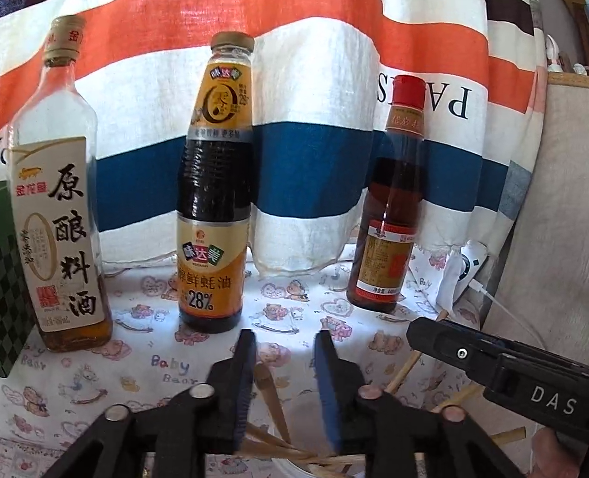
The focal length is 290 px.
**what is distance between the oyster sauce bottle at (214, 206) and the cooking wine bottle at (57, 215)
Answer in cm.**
~11.5 cm.

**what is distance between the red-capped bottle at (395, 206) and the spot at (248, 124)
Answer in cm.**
~16.5 cm.

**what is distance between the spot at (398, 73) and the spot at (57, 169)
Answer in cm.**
~32.3 cm.

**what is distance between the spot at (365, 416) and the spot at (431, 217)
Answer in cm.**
~25.7 cm.

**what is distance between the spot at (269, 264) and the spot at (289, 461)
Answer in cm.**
~15.0 cm.

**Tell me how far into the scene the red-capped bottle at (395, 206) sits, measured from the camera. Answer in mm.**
~276 mm.

